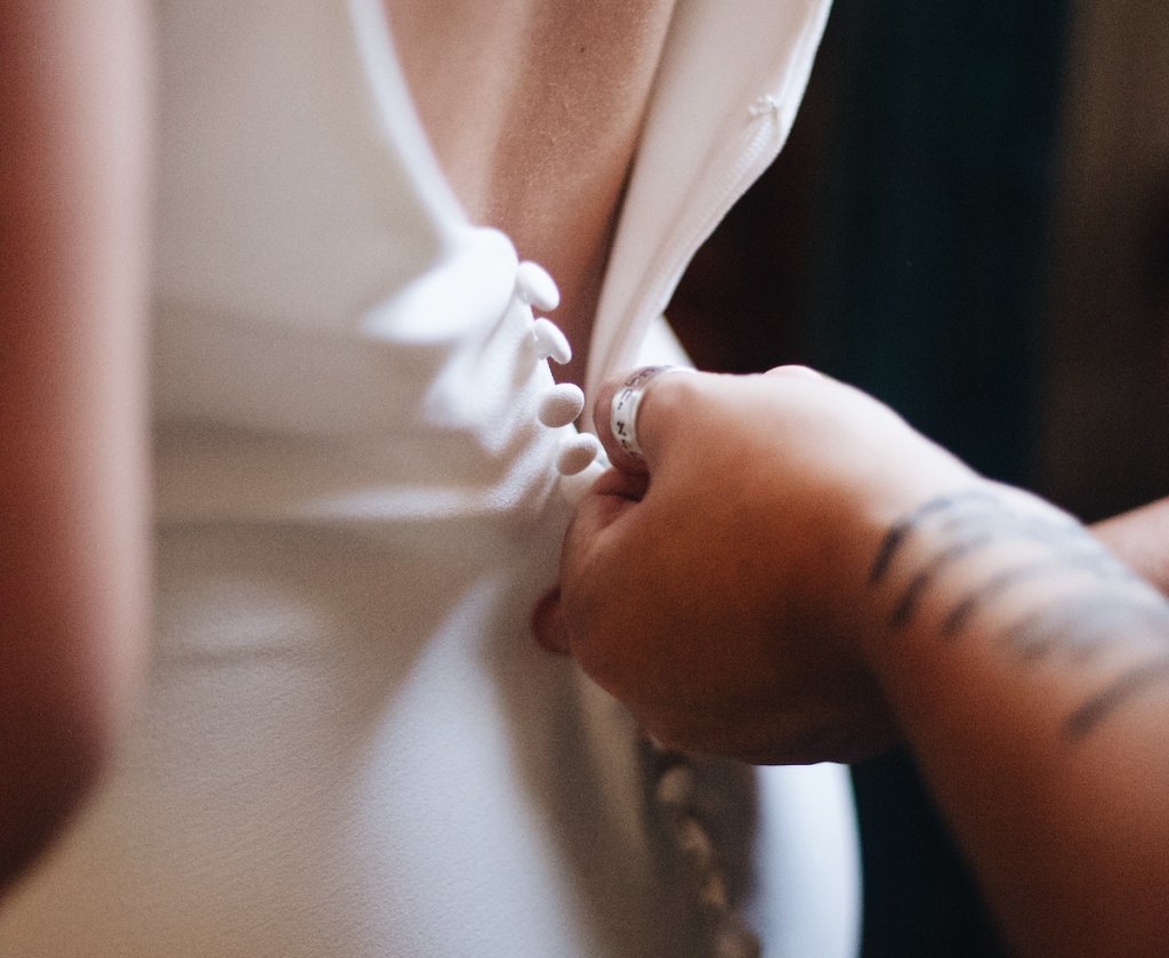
**Question:** From where this photo was taken, how far away is the engraved ring at [633, 403]?
Options: 8.2cm | 3.8cm | 37.6cm | 17.6cm
**Answer:** 37.6cm

**Question:** From the camera, how far is pixel [254, 295]?
Options: 33.0cm | 55.4cm
**Answer:** 33.0cm

**Question:** For this image, determine the depth of pixel [26, 427].
Options: 26.7cm | 52.1cm | 13.6cm
**Answer:** 26.7cm

**Question:** What is the true 3D distance from pixel [508, 135] to the engraved ring at [633, 403]?
Options: 3.4cm | 1.6cm | 15.7cm | 7.4cm
**Answer:** 7.4cm

**Question:** How far is pixel [694, 598] from me, looking through this camera?
Options: 34.1cm | 16.7cm
**Answer:** 34.1cm

**Question:** How far is pixel [254, 295] located from pixel [26, 427]?
Options: 4.4cm | 7.4cm
**Answer:** 7.4cm

**Question:** How far off is pixel [508, 135] from whoever took this picture?
Options: 38.9cm | 19.8cm
**Answer:** 38.9cm

